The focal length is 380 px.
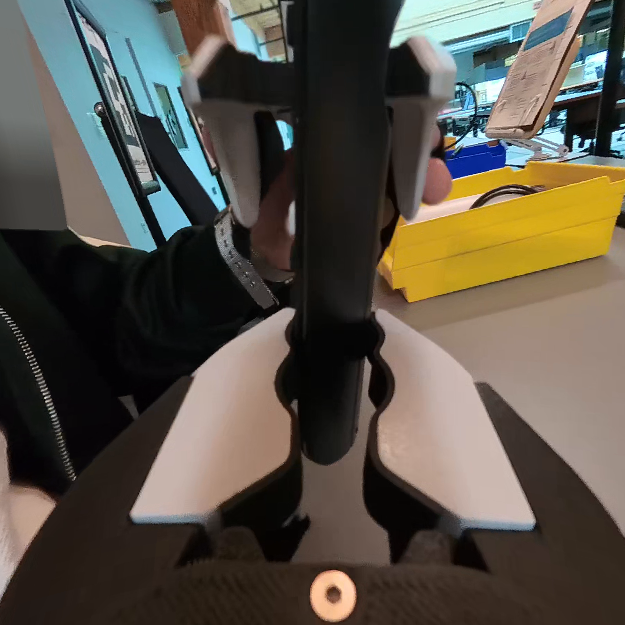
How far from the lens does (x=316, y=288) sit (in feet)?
0.315

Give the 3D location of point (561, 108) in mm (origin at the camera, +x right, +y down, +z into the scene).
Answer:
(2385, -1924, 3585)

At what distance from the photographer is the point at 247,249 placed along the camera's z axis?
26.1cm

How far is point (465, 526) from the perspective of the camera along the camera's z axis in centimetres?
6.0

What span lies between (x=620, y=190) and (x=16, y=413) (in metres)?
0.608

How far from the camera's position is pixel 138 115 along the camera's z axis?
112.7 centimetres

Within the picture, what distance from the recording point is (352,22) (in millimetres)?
71

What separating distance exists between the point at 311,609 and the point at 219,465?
0.032 meters

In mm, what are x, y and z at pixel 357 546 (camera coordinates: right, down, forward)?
(27, 137, 209)

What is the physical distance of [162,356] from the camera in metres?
0.352

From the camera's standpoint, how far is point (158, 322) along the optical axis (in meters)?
0.340

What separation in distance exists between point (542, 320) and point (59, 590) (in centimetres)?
42.0

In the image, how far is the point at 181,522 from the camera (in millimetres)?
62

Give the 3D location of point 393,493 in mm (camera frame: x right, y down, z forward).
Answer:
(15, 34, 67)

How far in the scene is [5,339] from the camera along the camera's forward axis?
25.0cm

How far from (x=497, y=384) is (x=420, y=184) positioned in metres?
0.222

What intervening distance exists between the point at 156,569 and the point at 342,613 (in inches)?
1.12
